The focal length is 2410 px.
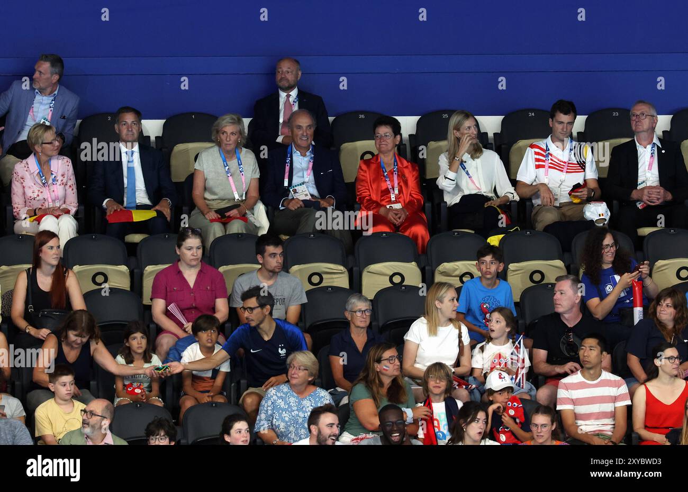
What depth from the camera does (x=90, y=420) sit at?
12039 millimetres

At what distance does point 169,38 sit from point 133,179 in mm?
2251

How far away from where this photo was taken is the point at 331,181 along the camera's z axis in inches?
671

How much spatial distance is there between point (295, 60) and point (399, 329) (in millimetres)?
4003

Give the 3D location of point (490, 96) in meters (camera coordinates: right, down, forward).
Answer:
(1.15, -1.17, 18.94)

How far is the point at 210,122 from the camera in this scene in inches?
712

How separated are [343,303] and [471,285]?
0.79 m

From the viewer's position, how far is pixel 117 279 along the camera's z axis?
14.9 m

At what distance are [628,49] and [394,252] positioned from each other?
4349mm

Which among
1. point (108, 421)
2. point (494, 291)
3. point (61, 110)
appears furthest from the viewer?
point (61, 110)

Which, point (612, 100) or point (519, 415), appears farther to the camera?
point (612, 100)

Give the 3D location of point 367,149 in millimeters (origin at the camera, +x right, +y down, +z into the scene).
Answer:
(174, -714, 17844)

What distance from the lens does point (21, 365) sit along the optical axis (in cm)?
1330

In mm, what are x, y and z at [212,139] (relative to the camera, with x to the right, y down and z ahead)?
(-969, -781, 17766)

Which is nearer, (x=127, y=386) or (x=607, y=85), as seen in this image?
(x=127, y=386)

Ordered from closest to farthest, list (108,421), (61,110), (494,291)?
(108,421) < (494,291) < (61,110)

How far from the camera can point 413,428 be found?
12.8 meters

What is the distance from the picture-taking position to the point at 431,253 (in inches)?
618

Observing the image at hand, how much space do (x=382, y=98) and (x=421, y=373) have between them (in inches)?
216

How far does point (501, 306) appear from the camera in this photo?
14.2 m

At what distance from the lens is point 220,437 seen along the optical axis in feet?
39.7

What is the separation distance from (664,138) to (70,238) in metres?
5.25
